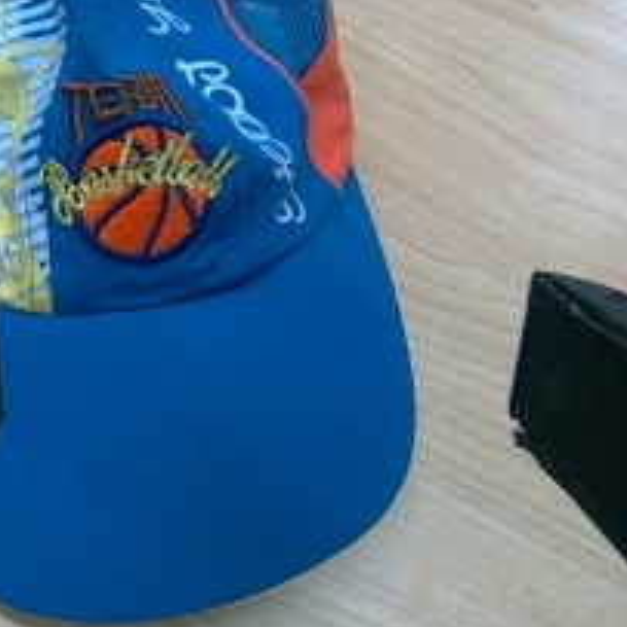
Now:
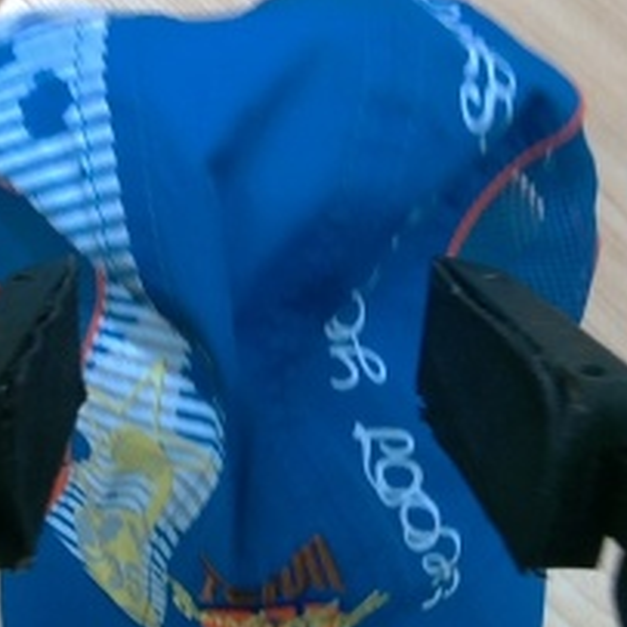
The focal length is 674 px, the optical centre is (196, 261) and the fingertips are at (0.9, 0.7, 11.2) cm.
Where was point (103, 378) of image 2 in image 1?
out of view
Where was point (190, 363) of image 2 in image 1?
out of view
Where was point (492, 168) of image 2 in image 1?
out of view
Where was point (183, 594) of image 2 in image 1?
[58, 174]
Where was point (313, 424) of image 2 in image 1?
[139, 44]
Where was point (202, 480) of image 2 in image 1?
[53, 63]
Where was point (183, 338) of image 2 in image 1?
out of view
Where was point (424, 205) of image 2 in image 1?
out of view
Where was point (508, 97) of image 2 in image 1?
out of view
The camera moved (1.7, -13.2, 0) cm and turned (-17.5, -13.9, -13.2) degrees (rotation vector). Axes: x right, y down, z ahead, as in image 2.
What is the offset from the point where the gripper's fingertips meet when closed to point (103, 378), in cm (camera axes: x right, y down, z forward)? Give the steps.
In image 1: out of view, so can't triangulate
Depth ~ 14.3 cm
Right of the camera = (x - centre x) * depth / focal length = (103 - 196) * 14.3 / 674 = -2.0 cm
Down from the camera = (y - centre y) * depth / focal length = (378 - 261) * 14.3 / 674 = 2.5 cm
Offset = (right, down, depth) - fingertips = (-2.0, 2.5, 14.3) - (0.9, 0.7, 11.2) = (-2.9, 1.8, 3.1) cm
Is that point where the fingertips would close? no
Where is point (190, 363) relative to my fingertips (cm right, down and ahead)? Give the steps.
In image 1: out of view, so can't triangulate
Depth ~ 13.0 cm
Right of the camera = (x - centre x) * depth / focal length = (190 - 196) * 13.0 / 674 = -0.1 cm
Down from the camera = (y - centre y) * depth / focal length = (363 - 261) * 13.0 / 674 = 2.0 cm
Offset = (right, down, depth) - fingertips = (-0.1, 2.0, 13.0) - (0.9, 0.7, 11.2) = (-1.0, 1.3, 1.8) cm
Is that point where the fingertips would close? no
